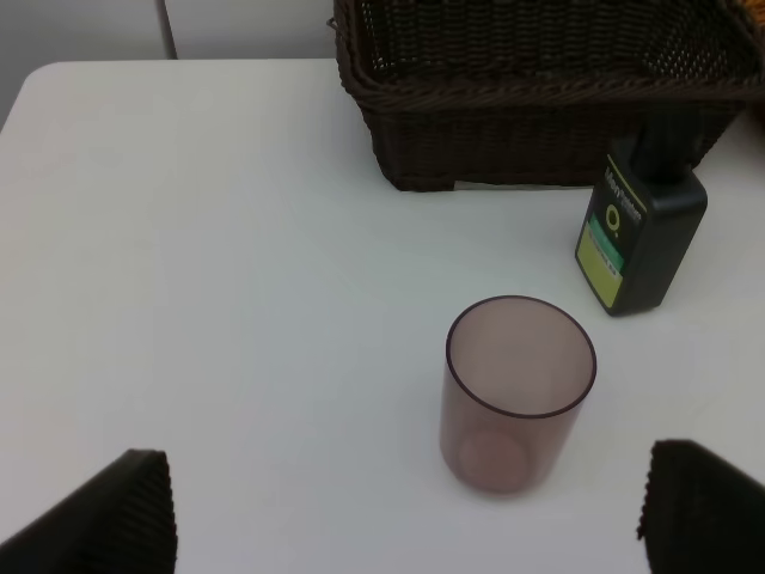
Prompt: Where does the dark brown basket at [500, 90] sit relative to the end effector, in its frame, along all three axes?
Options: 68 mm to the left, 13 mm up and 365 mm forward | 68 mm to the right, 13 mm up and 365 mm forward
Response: 68 mm to the right, 13 mm up and 365 mm forward

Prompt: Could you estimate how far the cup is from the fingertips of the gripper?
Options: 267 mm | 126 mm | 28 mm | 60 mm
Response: 267 mm

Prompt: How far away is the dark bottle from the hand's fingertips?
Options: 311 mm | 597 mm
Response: 311 mm

